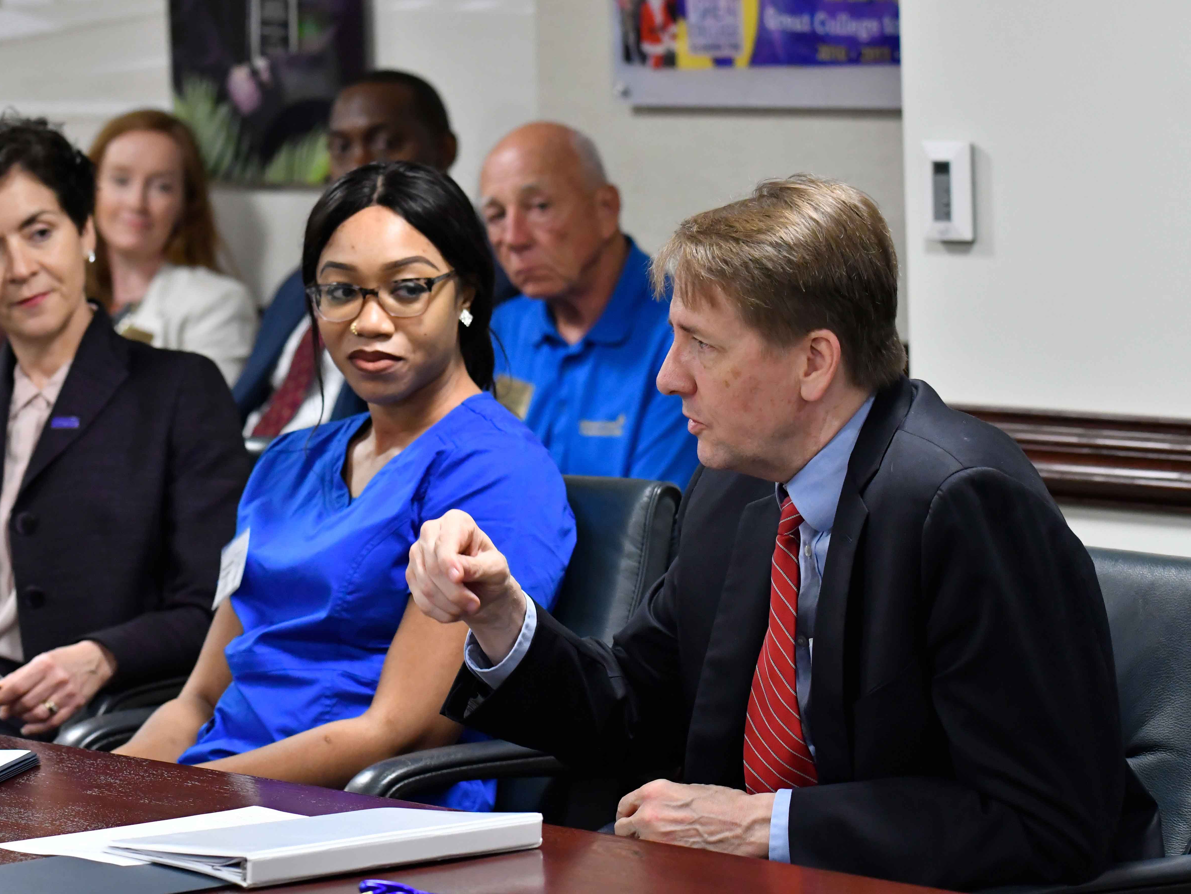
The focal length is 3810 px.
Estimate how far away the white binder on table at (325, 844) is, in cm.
285.3
